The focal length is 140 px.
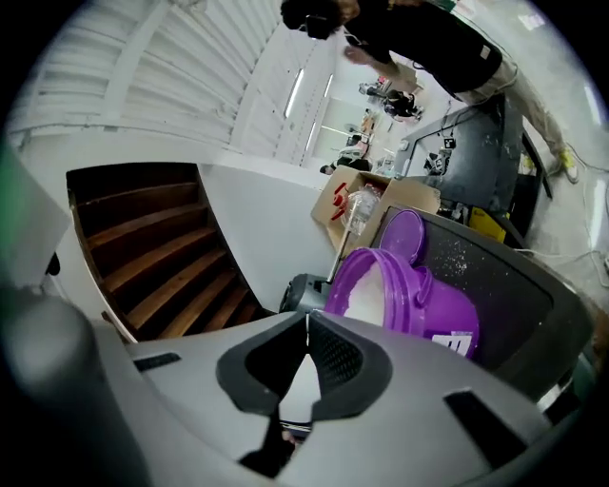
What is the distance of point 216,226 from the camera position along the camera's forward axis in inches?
57.81

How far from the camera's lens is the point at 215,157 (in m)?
1.36

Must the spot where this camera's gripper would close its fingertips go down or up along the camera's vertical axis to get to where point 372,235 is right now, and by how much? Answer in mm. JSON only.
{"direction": "up", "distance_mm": 85}

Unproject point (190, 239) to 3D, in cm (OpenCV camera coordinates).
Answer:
(-111.5, -2.7, 113.9)

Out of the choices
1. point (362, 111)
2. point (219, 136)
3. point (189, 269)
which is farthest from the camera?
point (362, 111)

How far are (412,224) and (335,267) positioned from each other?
0.52 meters

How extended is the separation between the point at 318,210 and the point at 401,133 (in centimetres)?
313.6

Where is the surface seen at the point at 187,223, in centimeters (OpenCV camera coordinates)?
(-119.6, -18.8, 117.5)

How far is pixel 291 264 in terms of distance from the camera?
1.64 meters

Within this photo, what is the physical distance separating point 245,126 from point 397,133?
3.27 metres

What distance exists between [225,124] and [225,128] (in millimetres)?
74

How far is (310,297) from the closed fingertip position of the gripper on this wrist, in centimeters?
112.9

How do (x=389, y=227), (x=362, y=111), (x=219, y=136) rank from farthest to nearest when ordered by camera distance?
(x=362, y=111)
(x=219, y=136)
(x=389, y=227)

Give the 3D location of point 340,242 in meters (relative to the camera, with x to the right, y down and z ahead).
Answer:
(0.224, 0.000, 1.015)

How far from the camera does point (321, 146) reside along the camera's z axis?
5027mm

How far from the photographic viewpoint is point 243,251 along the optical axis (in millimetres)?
1602

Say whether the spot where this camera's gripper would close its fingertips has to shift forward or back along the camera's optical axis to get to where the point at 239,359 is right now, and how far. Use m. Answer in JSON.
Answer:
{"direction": "back", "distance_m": 0.062}

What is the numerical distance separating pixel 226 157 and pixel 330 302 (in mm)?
2151

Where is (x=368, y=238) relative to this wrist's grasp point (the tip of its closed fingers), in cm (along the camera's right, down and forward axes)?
(29.5, -7.1, 55.8)

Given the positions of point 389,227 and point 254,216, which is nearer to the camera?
point 389,227

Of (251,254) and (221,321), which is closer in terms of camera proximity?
(221,321)

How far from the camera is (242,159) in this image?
1.68m

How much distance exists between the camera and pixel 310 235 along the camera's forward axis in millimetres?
1518

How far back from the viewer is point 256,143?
243.7 centimetres

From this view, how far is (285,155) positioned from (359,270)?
4654 millimetres

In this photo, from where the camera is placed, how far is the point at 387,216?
432 mm
